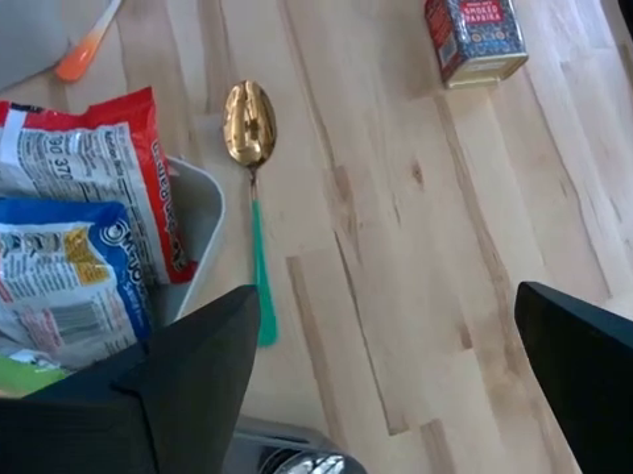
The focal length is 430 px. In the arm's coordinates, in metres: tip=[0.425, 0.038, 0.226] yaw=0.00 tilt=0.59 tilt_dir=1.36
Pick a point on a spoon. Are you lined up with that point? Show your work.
Spoon: pixel (249, 131)
Spot straight below the gripper: (329, 320)
Error right in the picture ≈ -0.066 m
Error up in the picture ≈ 0.141 m
Picture right, in the arm's axes = (cos(yaw), sin(yaw)) = (cos(0.00), sin(0.00)) = (1.000, 0.000)
Picture up, in the arm's axes = (-sin(yaw), cos(yaw)) = (0.000, 1.000)
Move = error right × picture right + error up × picture up = -0.066 × (1.000, 0.000) + 0.141 × (0.000, 1.000) = (-0.066, 0.141) m
New position = tip + move = (0.425, 0.038) + (-0.066, 0.141) = (0.359, 0.179) m
Length of the move = √((-0.066)² + 0.141²) = 0.156 m
Lined up (within 0.02 m)? 0.156 ≥ 0.02, so no
